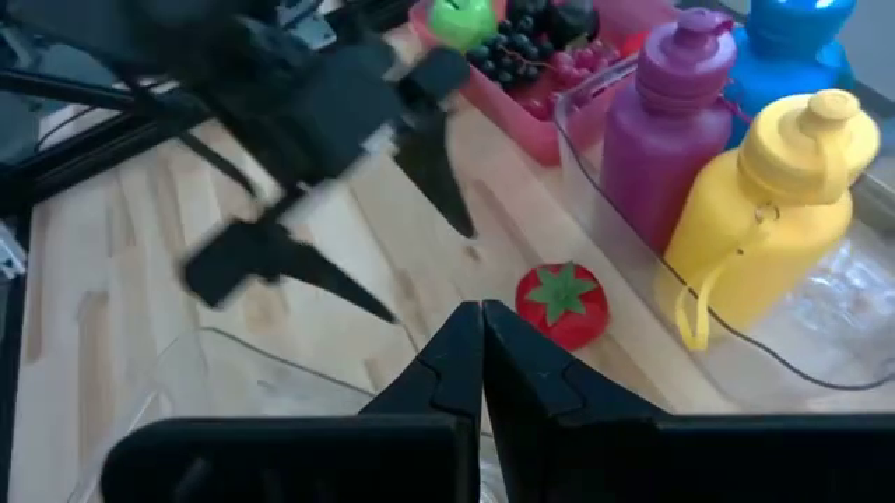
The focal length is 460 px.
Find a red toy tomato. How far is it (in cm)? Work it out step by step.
Location: (561, 298)
Edges: (528, 273), (603, 331)
Size in the image = √((603 - 528)² + (331 - 273)²) = 95 px
Actual size ≈ 6.5 cm
Distance = focal length × actual size / size in the image = 460 × 6.5 / 95 = 31.5 cm
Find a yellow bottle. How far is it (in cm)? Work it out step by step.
Location: (765, 218)
Edges: (711, 162), (814, 265)
Size in the image = √((814 - 711)² + (265 - 162)²) = 146 px
Actual size ≈ 7.3 cm
Distance = focal length × actual size / size in the image = 460 × 7.3 / 146 = 23.0 cm
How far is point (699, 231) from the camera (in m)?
0.250
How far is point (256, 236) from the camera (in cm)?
21.4
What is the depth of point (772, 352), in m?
0.320
